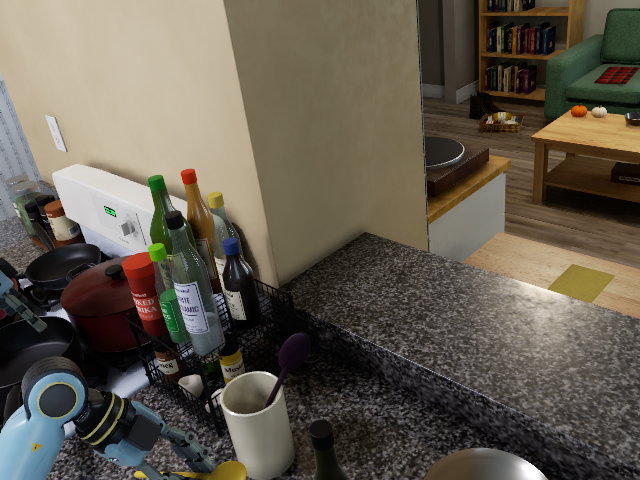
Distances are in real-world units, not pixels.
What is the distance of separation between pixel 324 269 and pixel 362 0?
604 mm

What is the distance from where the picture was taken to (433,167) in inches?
74.34

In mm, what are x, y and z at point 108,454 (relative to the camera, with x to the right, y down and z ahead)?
(-256, 260, 717)

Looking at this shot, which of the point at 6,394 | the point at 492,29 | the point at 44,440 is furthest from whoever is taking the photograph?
the point at 492,29

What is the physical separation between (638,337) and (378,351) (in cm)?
45.7

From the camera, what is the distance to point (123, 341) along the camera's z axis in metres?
1.28

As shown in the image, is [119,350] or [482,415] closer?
[482,415]

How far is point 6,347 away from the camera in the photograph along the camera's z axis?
132.7 centimetres

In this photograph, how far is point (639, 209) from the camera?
11.302ft

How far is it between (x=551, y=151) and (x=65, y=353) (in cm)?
395.1

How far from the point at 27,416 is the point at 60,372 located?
0.06 m

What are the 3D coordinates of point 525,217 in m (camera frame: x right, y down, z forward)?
(1.229, -0.135, 3.538)

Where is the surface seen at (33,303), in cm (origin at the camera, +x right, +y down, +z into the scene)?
(-77.8, 17.2, 160.6)

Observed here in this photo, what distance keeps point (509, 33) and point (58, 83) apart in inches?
173.14

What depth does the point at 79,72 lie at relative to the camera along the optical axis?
157.9 cm

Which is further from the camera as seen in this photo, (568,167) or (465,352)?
(568,167)

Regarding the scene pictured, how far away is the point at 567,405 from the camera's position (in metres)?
0.93

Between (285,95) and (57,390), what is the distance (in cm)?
74.6

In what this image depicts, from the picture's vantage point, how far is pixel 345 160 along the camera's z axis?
139.1 cm

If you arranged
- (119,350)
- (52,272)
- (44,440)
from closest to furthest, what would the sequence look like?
1. (44,440)
2. (119,350)
3. (52,272)

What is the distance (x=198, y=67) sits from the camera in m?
1.19

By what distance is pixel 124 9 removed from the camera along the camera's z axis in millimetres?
1286
